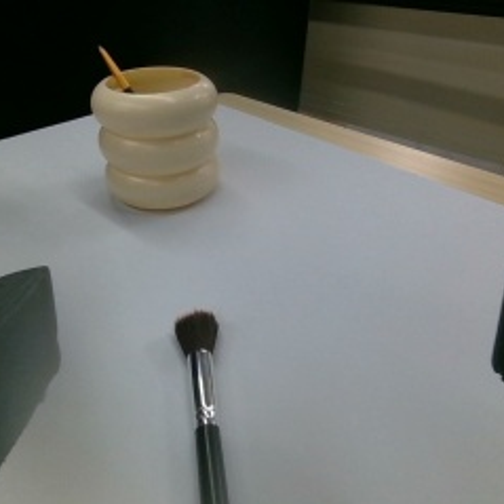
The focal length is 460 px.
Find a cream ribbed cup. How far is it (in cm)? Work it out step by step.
Pixel: (157, 142)
Edges: (99, 141), (217, 135)
Span in the image = √((217 - 99)² + (141 - 135)²) = 118 px
True span ≈ 9.6 cm
Depth = focal length · true span / span in the image = 460 · 9.6 / 118 = 37.4 cm
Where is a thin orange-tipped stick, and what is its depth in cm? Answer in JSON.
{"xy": [110, 64], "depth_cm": 37.9}
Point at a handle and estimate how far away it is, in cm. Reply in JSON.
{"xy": [209, 462], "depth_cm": 19.8}
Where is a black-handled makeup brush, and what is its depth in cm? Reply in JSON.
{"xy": [195, 325], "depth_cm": 26.0}
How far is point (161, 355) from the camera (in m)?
0.26
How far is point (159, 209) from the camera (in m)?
0.39
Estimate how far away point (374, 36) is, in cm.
146.1
